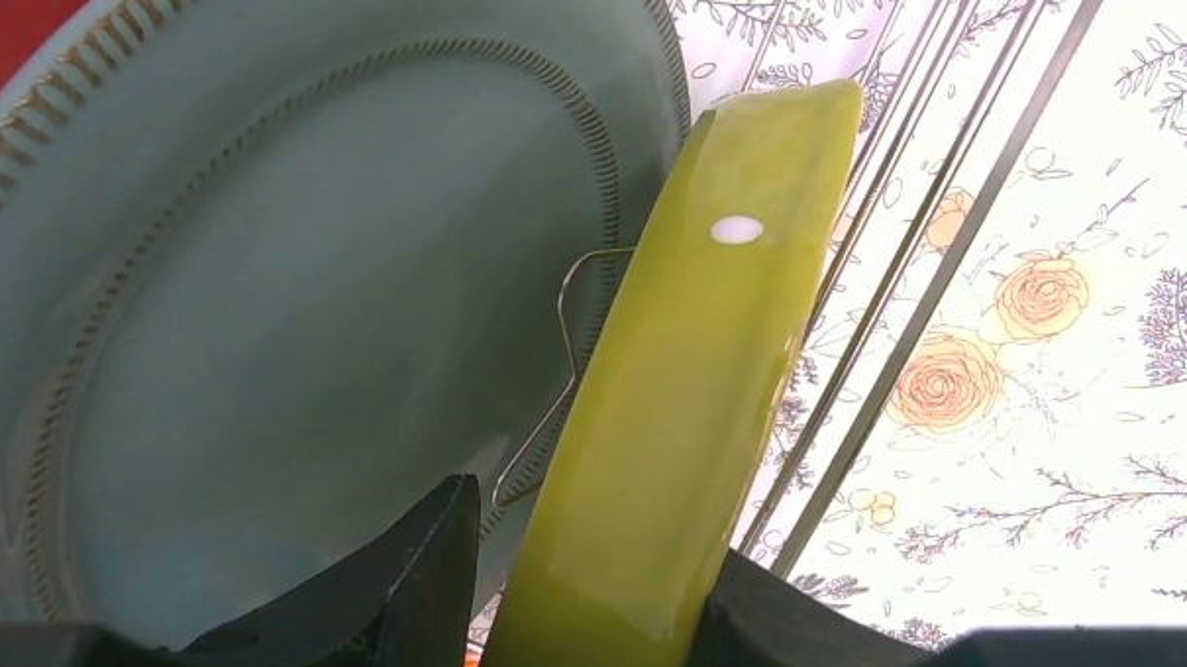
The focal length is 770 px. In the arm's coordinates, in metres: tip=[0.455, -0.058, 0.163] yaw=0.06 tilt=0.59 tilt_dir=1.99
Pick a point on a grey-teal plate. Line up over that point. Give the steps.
Grey-teal plate: pixel (275, 210)
Spot straight below the gripper: (556, 492)
Gap right in the image ≈ -0.047 m
Gap up in the image ≈ 0.053 m
Image right, in the arm's axes = (cos(yaw), sin(yaw)) = (cos(0.06), sin(0.06)) = (0.998, 0.060)
Image up, in the arm's axes = (-sin(yaw), cos(yaw)) = (-0.060, 0.998)
Move = gap right · image right + gap up · image up = -0.047 · (0.998, 0.060) + 0.053 · (-0.060, 0.998) = (-0.050, 0.050) m
New position = tip + move = (0.455, -0.058) + (-0.050, 0.050) = (0.405, -0.008) m
Length of the move = √((-0.050)² + 0.050²) = 0.071 m
Already lined up (within 0.02 m)? 0.071 ≥ 0.02, so no
